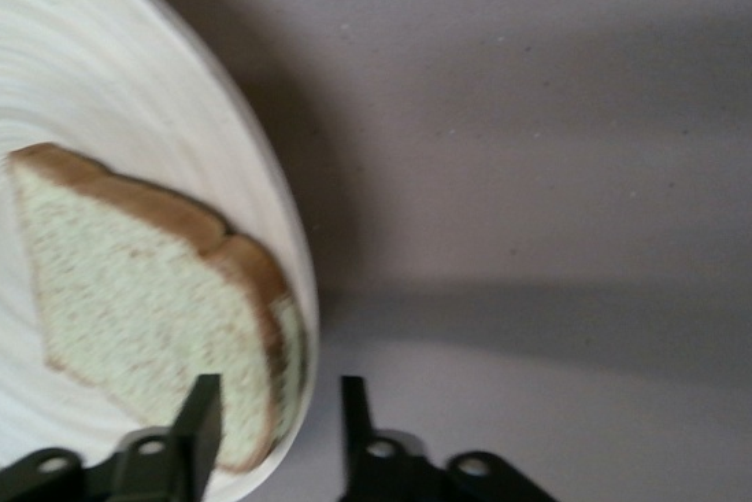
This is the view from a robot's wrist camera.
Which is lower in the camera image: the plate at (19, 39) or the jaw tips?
the jaw tips
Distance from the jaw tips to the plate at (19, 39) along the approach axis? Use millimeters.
approx. 58 mm
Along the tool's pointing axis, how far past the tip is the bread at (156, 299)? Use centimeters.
approx. 4.2 cm
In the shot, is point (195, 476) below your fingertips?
yes
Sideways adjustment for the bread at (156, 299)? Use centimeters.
left: 5.0 cm
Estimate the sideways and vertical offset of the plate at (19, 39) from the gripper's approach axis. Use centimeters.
left: 10.5 cm, then up: 12.2 cm
